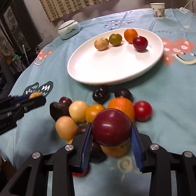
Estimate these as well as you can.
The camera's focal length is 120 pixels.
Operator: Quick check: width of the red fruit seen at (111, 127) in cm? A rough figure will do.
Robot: Maybe 4 centimeters.
